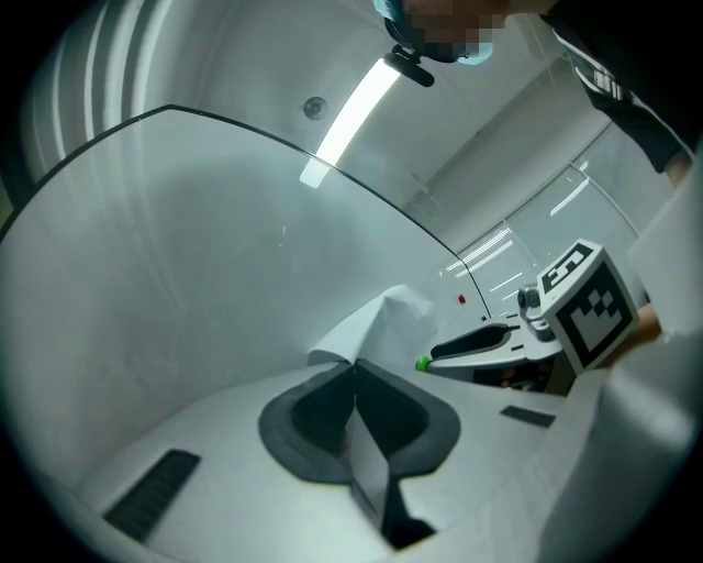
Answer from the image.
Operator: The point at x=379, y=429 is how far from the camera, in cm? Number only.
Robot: 7.6
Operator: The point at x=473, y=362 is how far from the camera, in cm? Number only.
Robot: 11.5
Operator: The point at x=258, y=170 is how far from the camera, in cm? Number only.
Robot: 18.1
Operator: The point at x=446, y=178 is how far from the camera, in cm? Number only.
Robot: 190.7
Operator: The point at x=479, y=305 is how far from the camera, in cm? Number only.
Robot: 53.9
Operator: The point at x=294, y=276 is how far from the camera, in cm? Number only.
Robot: 14.2
